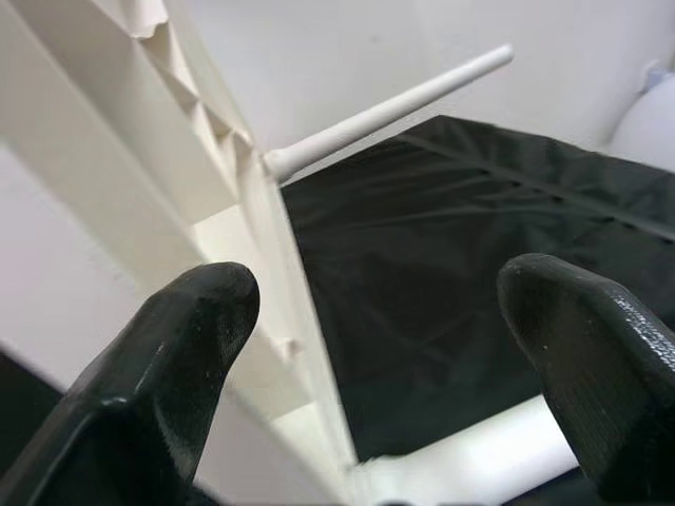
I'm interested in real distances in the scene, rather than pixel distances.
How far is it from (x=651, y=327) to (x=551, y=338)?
0.02m

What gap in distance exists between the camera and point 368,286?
0.41 m

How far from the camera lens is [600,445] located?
0.227 feet

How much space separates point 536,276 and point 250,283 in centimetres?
6.1

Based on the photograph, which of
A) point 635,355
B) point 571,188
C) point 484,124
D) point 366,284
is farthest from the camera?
point 484,124

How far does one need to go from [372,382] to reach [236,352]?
0.25m

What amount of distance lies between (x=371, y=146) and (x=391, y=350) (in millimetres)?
427

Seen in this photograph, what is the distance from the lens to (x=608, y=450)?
0.221 feet

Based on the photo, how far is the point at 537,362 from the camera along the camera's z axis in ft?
0.29

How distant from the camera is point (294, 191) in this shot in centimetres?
60.9

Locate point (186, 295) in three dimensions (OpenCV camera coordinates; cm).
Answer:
(-2.7, 0.7, 7.4)

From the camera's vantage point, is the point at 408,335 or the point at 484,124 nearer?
the point at 408,335

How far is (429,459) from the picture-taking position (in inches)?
9.39

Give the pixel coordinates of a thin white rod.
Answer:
[390, 106]

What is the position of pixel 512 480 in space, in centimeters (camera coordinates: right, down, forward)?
(9.2, 12.1, 23.3)

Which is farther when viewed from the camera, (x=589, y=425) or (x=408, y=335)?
(x=408, y=335)

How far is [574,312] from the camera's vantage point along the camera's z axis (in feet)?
0.24

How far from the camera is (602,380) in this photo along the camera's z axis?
67mm
